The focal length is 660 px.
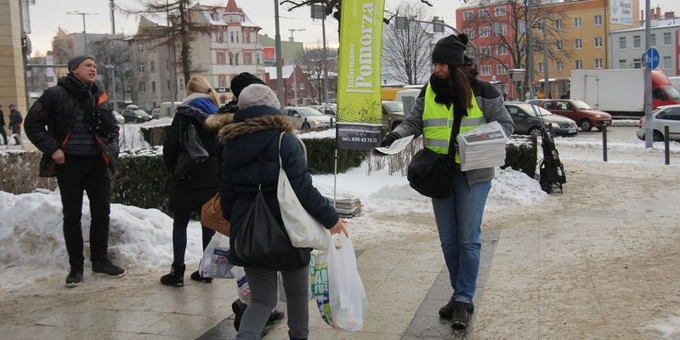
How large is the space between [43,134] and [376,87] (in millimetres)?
3857

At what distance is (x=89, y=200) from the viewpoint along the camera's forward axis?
18.0 ft

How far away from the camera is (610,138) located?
2403 centimetres

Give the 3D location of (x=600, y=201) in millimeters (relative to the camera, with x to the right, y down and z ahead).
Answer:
(3843, 458, 9719)

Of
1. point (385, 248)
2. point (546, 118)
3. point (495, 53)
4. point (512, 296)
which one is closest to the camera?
point (512, 296)

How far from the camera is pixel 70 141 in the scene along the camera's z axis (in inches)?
205

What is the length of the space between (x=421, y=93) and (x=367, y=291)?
170 cm

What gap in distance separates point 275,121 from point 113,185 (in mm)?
4926

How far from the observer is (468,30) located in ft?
201

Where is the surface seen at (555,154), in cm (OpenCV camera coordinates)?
(342, -25, 1045)

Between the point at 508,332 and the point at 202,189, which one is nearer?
the point at 508,332

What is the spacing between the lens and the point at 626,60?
3127 inches

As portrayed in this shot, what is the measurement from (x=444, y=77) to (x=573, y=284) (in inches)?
86.9

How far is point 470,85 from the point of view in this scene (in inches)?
169

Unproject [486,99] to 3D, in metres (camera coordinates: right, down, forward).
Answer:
(0.96, -0.46, 4.33)

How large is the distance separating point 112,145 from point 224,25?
7271 centimetres

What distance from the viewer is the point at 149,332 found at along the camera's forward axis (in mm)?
4344

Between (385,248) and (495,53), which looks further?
(495,53)

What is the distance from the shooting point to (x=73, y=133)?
5223 mm

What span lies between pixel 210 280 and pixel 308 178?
2436mm

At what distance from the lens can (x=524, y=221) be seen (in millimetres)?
8328

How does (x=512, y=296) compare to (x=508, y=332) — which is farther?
(x=512, y=296)

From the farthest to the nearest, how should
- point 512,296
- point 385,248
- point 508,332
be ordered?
1. point 385,248
2. point 512,296
3. point 508,332
